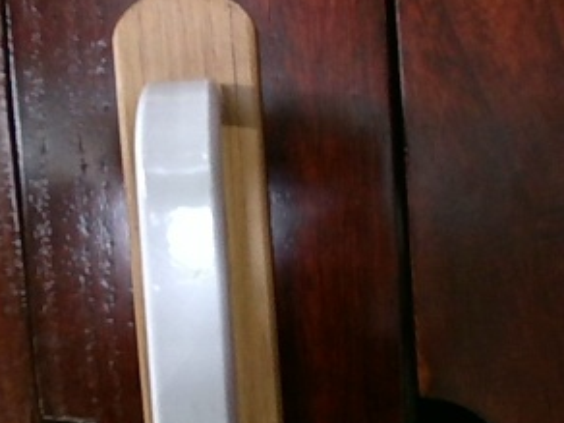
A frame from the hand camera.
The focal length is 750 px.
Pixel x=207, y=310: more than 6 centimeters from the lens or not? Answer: Yes
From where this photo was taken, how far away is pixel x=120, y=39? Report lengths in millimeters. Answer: About 152 millimeters from the camera.
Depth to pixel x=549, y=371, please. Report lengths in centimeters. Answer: Approximately 15.9 centimeters.
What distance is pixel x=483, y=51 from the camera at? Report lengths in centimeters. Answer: Close to 15.3 centimeters.
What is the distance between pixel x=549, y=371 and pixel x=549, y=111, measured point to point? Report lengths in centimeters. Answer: Estimated: 5.5 centimeters.
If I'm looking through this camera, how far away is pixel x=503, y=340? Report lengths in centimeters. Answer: I'd say 15.9 centimeters.
